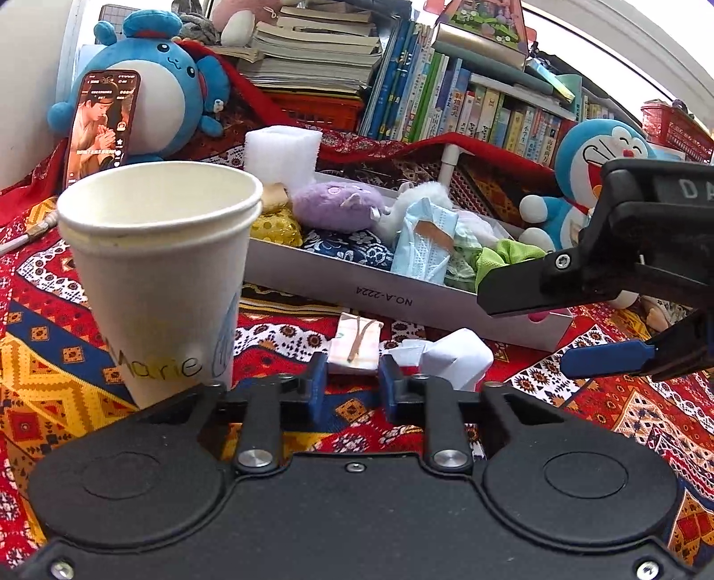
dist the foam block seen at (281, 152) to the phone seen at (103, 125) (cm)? ~24.3 centimeters.
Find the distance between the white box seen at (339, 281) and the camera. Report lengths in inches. ~8.4 inches.
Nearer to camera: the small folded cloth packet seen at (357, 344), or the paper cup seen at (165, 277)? The paper cup.
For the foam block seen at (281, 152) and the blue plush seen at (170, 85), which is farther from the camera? The blue plush.
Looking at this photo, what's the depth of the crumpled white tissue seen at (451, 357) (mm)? ~155 millimeters.
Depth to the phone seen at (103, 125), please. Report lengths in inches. ~10.5 inches.
